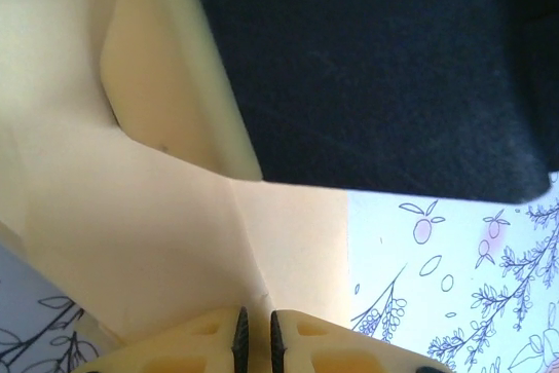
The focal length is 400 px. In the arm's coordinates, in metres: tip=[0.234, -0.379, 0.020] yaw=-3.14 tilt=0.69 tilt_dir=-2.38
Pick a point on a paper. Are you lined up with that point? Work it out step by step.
Paper: at (126, 191)
Where the gripper would land if it went straight down: (249, 321)
Error right in the picture ~ -0.029 m
Error up in the picture ~ 0.033 m
Picture right, in the arm's axes = (cos(yaw), sin(yaw)) = (cos(-3.14), sin(-3.14)) = (-1.000, -0.002)
Picture up, in the arm's axes = (-sin(yaw), cos(yaw)) = (0.002, -1.000)
Move = error right * picture right + error up * picture up = -0.029 * (-1.000, -0.002) + 0.033 * (0.002, -1.000) = (0.029, -0.033) m
New position = tip + move = (0.234, -0.379) + (0.029, -0.033) = (0.263, -0.412) m
Length of the move = sqrt(0.029**2 + (-0.033)**2) = 0.044 m
Lined up (within 0.02 m)? 0.044 >= 0.02, so no
